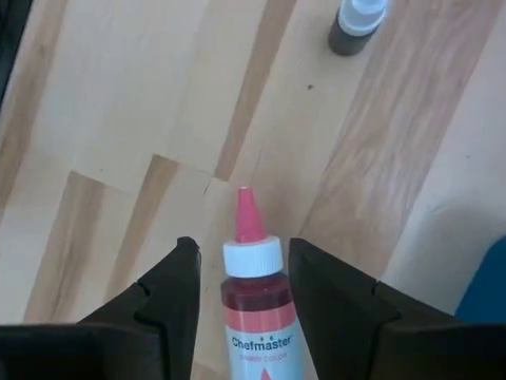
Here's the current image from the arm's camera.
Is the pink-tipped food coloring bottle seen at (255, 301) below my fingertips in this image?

yes

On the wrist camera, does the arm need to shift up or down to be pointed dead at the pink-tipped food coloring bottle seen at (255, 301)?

down

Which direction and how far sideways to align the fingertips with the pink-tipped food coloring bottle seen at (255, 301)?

right by 0.7 cm

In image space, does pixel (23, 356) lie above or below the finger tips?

below

